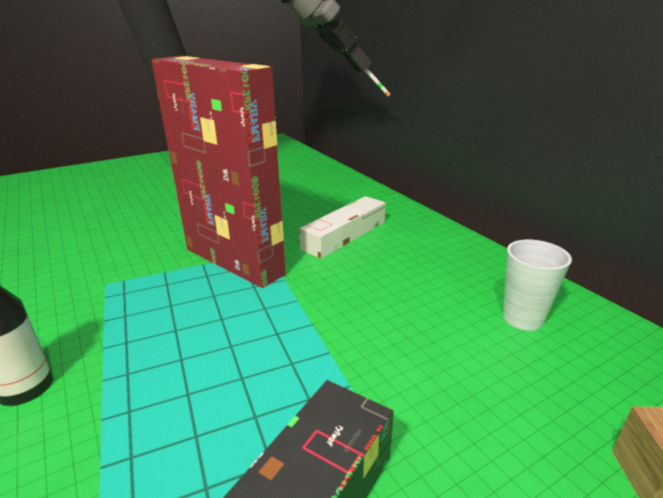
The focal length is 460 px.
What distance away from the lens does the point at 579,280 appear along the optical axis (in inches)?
29.74

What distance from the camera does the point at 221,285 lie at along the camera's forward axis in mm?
675

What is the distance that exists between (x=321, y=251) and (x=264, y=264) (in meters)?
0.116

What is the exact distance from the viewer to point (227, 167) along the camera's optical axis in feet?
1.993

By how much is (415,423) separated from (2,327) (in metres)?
0.412

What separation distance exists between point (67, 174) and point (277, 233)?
0.741m

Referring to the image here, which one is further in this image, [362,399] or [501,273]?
[501,273]

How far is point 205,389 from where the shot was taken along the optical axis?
0.494 meters

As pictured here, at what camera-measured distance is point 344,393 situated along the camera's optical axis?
0.402 meters

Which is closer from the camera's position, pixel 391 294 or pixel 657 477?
pixel 657 477

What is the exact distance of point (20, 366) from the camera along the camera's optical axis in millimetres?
465

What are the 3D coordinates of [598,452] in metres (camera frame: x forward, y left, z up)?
(0.421, -0.249, -0.190)

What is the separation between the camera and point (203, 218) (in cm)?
69.8

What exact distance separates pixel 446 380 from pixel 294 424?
8.09 inches

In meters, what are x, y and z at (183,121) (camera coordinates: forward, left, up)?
(0.634, 0.205, 0.176)

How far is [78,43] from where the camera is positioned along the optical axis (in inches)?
93.43

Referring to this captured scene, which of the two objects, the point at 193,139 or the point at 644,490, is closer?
the point at 644,490
